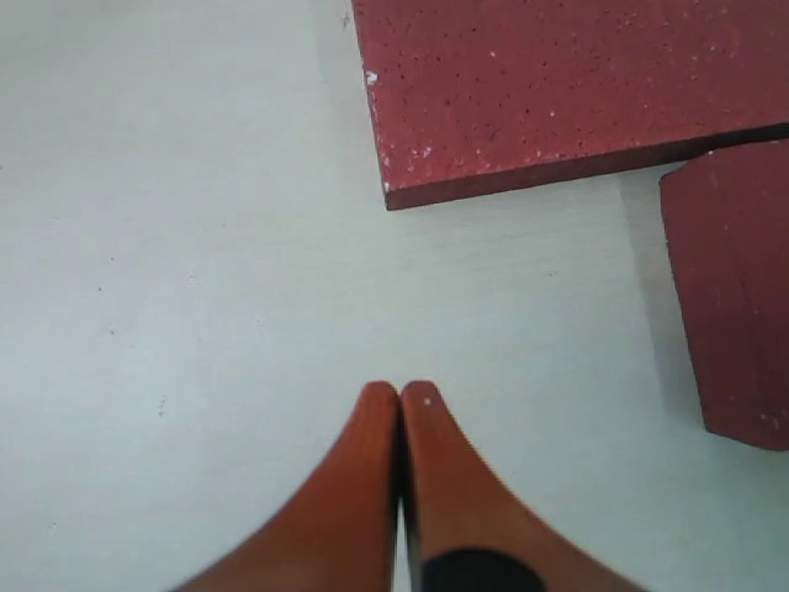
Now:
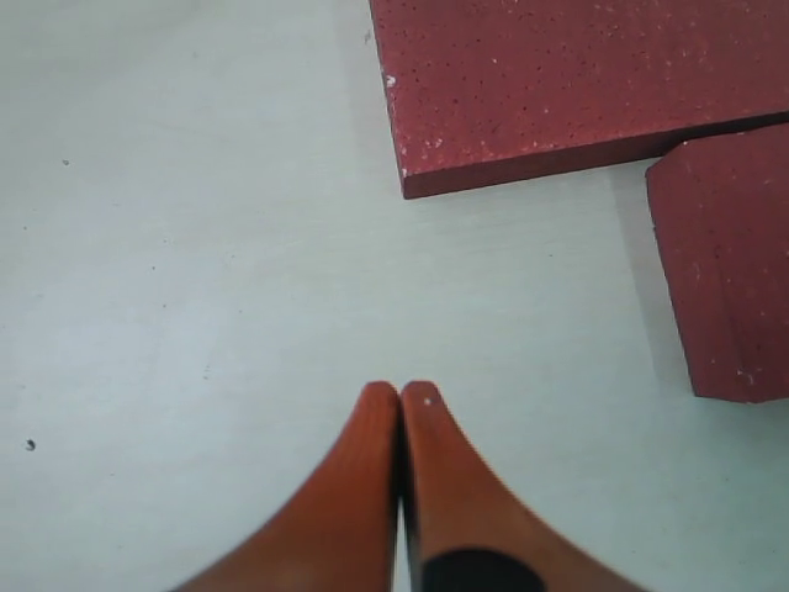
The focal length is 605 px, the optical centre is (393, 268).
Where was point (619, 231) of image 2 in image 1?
[629, 245]
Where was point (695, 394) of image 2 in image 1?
[708, 429]
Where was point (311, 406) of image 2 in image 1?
[283, 442]
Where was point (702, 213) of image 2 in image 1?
[727, 235]
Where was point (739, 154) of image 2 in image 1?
[771, 167]
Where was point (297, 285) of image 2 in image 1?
[267, 306]
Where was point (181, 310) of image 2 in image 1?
[135, 334]
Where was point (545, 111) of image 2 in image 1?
[551, 115]
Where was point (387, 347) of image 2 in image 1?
[369, 375]
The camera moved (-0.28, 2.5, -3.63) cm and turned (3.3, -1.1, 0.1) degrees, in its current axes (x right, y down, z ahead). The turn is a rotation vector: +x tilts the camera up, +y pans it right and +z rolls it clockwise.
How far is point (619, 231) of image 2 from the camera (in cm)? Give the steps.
Match in image 1: (629, 245)
Lens distortion: small
Without the rotation = (629, 245) rotated by (-3.3, 1.1, -0.1) degrees = (642, 279)
Shift in y = 279 - 231 = 48 px
Pixels from centre = 279 - 268 = 11 px
Depth = (focal length × move down - pixels from centre × move ahead) / shift = (605 × 2.5 - 11 × (-3.63)) / 48 = (1512.5 - (-39.93)) / 48 = 1552.43 / 48 = 32.3 cm
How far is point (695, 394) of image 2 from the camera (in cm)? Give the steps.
Match in image 1: (708, 429)
Lens distortion: small
Without the rotation = (708, 429) rotated by (-3.3, 1.1, -0.1) degrees = (729, 468)
Shift in y = 468 - 394 = 74 px
Pixels from centre = 468 - 268 = 200 px
Depth = (focal length × move down - pixels from centre × move ahead) / shift = (605 × 2.5 - 200 × (-3.63)) / 74 = (1512.5 - (-726)) / 74 = 2238.5 / 74 = 30.2 cm
